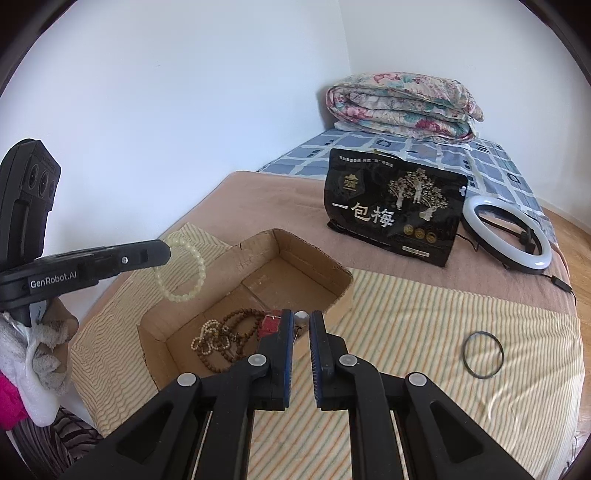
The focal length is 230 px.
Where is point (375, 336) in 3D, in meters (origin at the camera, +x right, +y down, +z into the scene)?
(0.098, 0.100, 0.262)

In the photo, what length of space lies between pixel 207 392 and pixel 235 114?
0.751m

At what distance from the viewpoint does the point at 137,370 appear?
261mm

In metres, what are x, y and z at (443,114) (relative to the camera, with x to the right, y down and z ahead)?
(0.631, -0.611, 0.683)

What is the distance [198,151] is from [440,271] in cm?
64.6

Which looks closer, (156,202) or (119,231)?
(119,231)

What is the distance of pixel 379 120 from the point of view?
865 millimetres

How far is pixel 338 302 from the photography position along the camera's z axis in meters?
0.240

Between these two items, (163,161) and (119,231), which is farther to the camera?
(163,161)

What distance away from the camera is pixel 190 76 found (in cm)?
41.8

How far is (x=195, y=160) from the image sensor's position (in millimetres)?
553

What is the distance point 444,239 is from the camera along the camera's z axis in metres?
0.288

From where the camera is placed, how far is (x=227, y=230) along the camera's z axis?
0.476 meters

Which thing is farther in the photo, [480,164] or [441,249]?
[480,164]

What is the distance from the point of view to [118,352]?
286mm

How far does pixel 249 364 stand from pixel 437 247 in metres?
0.329

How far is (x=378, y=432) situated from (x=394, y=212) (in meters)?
0.342
